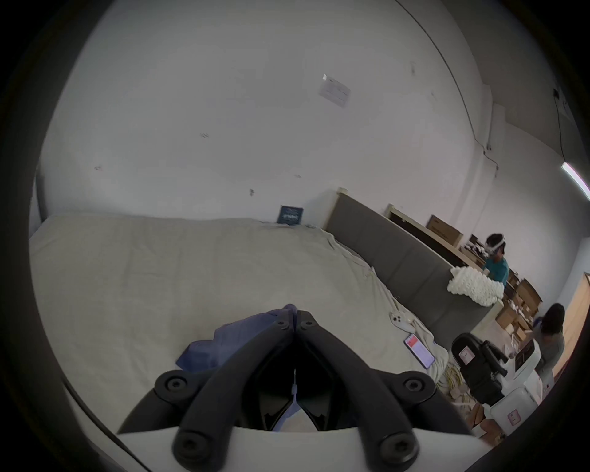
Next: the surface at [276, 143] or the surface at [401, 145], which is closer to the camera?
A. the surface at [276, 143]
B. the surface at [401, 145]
A. the surface at [276, 143]
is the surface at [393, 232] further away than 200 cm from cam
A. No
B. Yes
A. No
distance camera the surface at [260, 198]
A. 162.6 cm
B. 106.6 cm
B. 106.6 cm
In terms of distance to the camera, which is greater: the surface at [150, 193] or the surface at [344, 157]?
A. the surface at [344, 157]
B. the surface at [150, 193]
A. the surface at [344, 157]
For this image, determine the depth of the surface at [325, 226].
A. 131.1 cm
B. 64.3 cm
A. 131.1 cm
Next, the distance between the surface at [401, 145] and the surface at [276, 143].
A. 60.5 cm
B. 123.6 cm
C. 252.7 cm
B. 123.6 cm
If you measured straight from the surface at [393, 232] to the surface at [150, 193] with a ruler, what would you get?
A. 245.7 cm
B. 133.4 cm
B. 133.4 cm
